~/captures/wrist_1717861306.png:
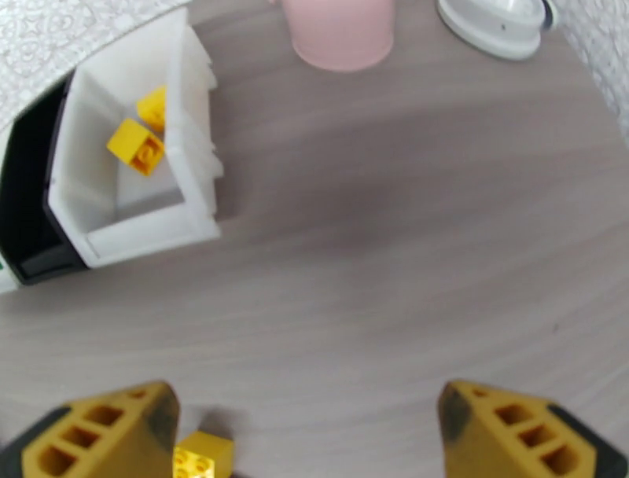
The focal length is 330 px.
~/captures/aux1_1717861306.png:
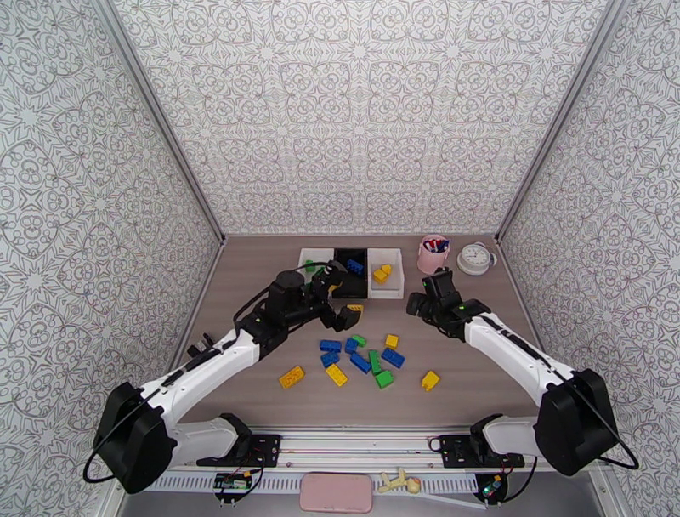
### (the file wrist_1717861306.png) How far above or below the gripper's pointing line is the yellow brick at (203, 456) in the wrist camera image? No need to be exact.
down by 5 in

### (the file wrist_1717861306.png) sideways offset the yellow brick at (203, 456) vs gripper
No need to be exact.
left by 3 in

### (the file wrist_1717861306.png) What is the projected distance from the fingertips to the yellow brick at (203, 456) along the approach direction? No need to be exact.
1 in

